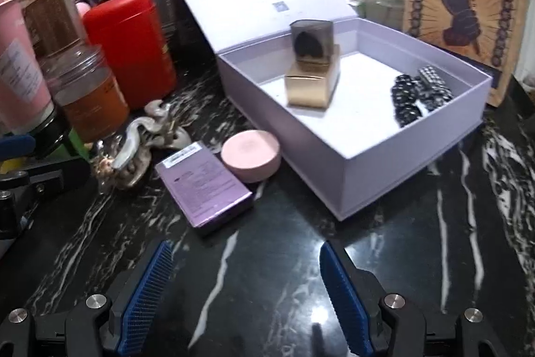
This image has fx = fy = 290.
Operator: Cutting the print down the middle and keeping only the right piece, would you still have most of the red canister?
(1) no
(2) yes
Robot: 1
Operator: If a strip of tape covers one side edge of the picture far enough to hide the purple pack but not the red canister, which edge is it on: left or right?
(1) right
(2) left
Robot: 1
